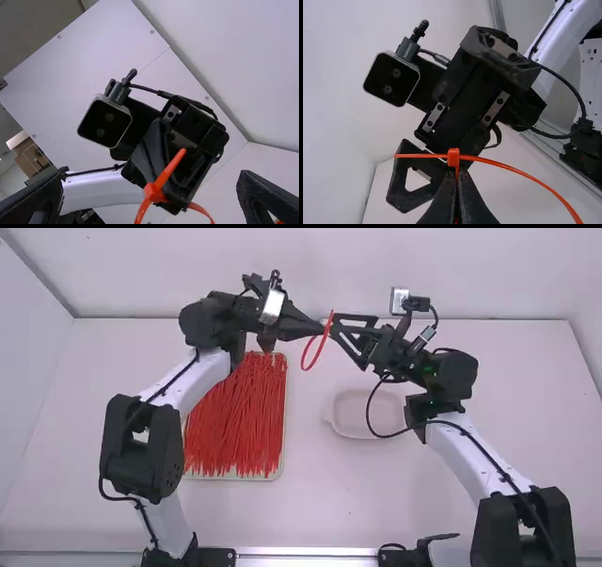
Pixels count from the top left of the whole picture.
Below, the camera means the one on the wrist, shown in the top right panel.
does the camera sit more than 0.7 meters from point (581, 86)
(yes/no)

no

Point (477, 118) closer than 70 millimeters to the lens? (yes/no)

no

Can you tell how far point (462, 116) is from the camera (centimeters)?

about 17.9 centimeters

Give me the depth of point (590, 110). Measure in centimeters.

about 38.5 centimeters

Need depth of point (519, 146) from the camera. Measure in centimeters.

about 72.4 centimeters

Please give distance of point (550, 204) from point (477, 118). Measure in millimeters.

about 444 millimeters

